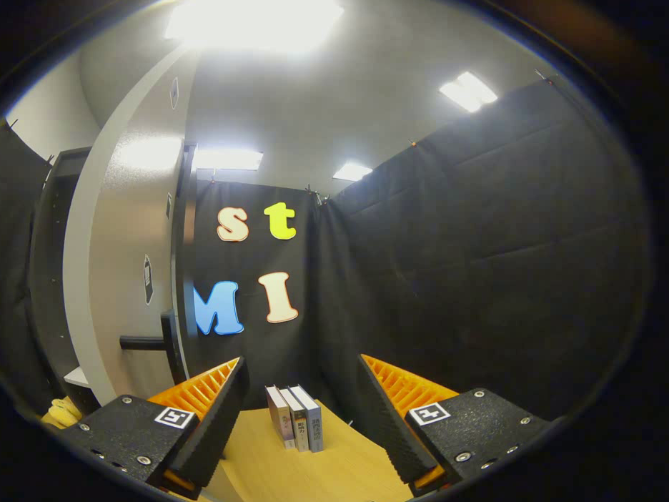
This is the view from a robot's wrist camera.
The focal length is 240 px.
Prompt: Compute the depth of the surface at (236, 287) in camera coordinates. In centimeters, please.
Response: 109.7 centimeters

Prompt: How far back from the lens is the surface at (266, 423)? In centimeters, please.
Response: 62.3 centimeters

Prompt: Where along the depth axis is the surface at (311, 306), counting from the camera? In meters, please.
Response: 1.242 meters

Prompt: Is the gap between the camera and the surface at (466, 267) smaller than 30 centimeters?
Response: no

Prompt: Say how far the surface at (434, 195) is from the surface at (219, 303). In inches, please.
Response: 43.9 inches

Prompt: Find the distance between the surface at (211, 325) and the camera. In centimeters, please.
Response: 96.3 centimeters

